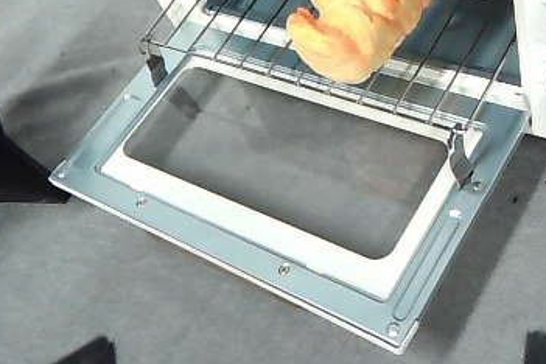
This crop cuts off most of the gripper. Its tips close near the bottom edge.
From the viewpoint of this photo, the oven is 47.5 centimetres away.
In gripper coordinates, the offset from the fingertips to the bread is 2.9 centimetres to the right, 2.6 centimetres up and 30.5 centimetres forward.
The lateral offset of the oven from the gripper fingertips is 0.9 centimetres to the right.
